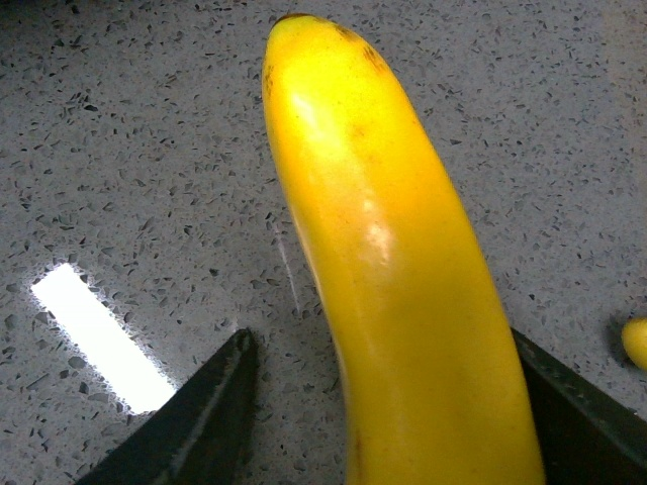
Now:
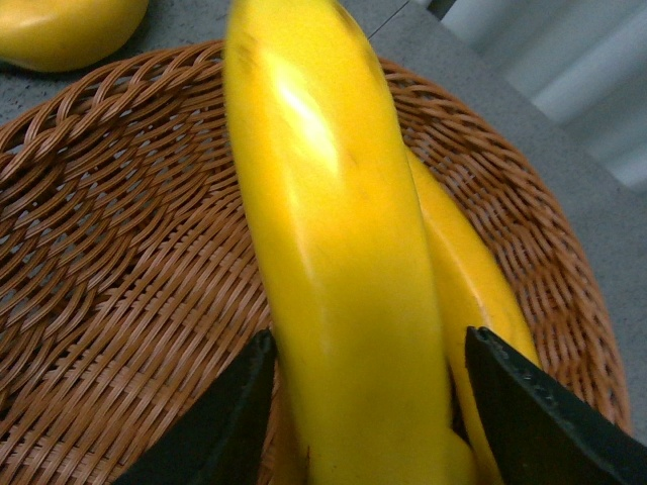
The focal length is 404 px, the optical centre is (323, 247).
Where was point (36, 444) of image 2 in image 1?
out of view
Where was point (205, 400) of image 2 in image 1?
on the gripper
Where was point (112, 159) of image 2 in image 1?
out of view
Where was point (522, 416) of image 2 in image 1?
on the gripper
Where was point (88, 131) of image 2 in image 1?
out of view
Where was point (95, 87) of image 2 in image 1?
out of view
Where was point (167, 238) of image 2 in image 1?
out of view
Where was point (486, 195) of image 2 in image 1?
out of view
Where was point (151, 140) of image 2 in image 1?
out of view
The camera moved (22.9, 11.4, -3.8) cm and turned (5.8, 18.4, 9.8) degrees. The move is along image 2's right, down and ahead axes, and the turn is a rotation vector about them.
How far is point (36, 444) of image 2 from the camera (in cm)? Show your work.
In image 1: out of view, so can't triangulate
Estimated depth ≈ 13.6 cm
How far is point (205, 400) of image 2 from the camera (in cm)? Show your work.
In image 1: it moves with the camera, so can't triangulate
Estimated depth ≈ 7.6 cm
